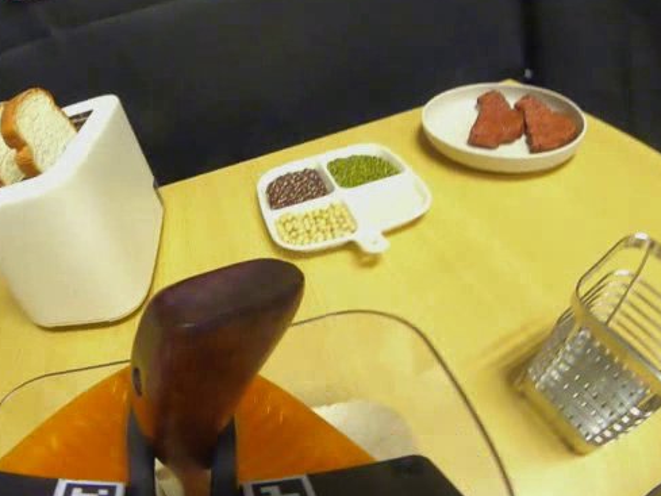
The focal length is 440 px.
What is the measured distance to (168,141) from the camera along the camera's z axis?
583 mm

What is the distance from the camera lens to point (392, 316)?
1.083ft

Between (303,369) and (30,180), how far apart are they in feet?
0.829

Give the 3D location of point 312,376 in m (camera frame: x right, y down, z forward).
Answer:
(-0.006, 0.102, 0.296)

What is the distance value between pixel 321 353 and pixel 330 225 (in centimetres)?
14.9

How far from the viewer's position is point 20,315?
0.364 m

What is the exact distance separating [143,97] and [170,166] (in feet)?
0.427

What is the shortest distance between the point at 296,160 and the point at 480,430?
0.418 metres

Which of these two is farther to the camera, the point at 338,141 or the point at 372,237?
the point at 338,141

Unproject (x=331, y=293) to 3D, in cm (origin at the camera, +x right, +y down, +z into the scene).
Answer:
(0.3, 4.3, 35.8)

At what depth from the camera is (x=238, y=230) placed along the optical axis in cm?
44.1

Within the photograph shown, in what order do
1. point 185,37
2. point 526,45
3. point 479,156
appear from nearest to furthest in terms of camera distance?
point 479,156, point 185,37, point 526,45

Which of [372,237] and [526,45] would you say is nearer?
[372,237]

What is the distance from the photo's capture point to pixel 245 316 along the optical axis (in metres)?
0.077

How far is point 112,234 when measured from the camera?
1.023 feet

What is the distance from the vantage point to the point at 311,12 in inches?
22.15

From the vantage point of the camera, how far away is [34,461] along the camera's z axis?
0.228 ft

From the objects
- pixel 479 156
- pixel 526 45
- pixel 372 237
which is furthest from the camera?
pixel 526 45

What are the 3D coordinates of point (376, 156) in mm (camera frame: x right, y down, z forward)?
(56, -116, 494)

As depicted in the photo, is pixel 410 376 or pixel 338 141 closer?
pixel 410 376

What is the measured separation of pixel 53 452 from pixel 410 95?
31.00 inches

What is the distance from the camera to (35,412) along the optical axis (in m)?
0.275

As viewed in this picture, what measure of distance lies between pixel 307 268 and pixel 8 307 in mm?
323
